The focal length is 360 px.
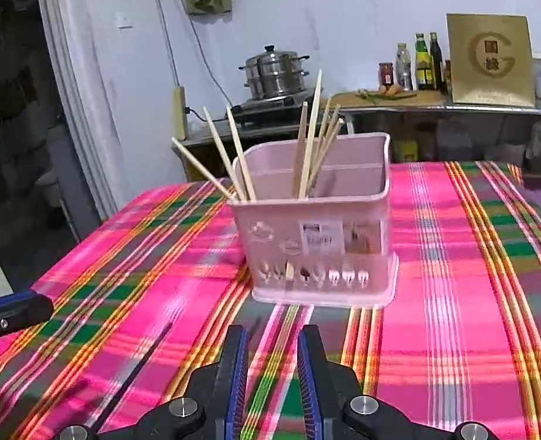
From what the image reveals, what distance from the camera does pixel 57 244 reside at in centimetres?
252.8

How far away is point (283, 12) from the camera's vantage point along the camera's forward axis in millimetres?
1530

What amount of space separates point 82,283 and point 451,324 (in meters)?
0.488

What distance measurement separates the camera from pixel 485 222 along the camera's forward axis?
409 millimetres

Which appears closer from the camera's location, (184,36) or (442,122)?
(442,122)

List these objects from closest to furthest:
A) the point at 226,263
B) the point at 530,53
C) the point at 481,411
the point at 481,411 → the point at 226,263 → the point at 530,53

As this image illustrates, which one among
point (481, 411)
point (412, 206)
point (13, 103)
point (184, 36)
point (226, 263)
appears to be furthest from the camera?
point (13, 103)

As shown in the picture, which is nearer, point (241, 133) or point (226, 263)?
point (226, 263)

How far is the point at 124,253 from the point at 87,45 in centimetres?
99.8

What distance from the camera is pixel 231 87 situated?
1.804 m

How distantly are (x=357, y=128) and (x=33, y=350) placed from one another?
1.231 meters

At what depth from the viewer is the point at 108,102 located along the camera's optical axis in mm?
1196

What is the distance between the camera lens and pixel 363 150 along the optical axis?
0.354m

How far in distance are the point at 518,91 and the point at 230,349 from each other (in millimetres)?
1263

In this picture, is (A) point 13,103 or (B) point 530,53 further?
(A) point 13,103

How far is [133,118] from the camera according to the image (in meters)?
1.298

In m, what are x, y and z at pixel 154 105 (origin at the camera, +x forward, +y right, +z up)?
(1.378, -0.473, 0.476)

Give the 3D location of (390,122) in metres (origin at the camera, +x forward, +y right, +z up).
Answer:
(1.460, 0.512, 0.426)

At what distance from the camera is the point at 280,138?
1387 millimetres

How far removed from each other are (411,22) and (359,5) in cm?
24.6

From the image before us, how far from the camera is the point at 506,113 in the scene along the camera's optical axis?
0.951 metres

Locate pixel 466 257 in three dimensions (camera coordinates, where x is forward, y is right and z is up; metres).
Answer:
(0.354, 0.216, -0.038)

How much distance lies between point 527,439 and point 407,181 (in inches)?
18.57
